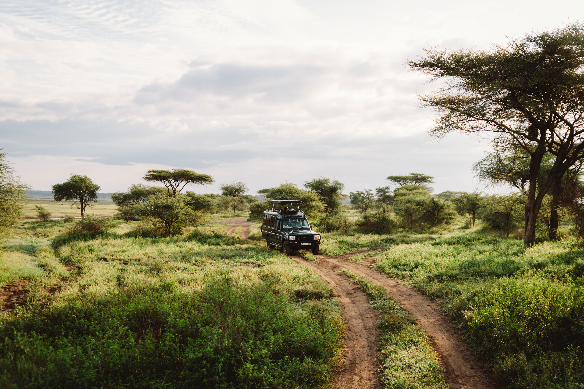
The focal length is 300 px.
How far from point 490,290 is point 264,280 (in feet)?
21.1

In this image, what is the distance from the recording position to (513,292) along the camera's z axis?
21.3 feet

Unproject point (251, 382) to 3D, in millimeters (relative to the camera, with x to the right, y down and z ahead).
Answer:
(-565, 2639, 4156)

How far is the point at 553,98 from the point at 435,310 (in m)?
11.3

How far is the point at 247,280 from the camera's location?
9195 millimetres

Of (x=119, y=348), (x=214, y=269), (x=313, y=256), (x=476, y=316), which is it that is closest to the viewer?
(x=119, y=348)

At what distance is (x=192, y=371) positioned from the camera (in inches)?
166

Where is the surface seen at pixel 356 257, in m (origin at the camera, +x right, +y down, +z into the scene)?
(3.27, 3.20, 15.00)

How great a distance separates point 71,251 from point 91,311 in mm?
12614

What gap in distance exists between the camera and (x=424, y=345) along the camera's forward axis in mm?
5770

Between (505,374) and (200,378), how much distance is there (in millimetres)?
4687

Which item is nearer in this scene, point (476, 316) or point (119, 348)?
point (119, 348)

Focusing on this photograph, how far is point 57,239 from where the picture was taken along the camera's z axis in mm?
19234

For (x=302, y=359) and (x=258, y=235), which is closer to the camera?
(x=302, y=359)

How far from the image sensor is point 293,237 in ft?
50.6

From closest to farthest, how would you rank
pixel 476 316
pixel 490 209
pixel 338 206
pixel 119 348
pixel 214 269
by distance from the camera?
1. pixel 119 348
2. pixel 476 316
3. pixel 214 269
4. pixel 490 209
5. pixel 338 206

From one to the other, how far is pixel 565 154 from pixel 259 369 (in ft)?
53.9

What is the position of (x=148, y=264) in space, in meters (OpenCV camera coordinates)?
(-6.23, 3.05, 12.87)

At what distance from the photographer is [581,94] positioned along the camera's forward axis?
481 inches

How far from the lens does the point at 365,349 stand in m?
5.81

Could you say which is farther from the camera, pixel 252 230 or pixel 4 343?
pixel 252 230

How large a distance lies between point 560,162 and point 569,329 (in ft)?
38.7

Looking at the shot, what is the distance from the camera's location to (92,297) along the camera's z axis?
6477 mm
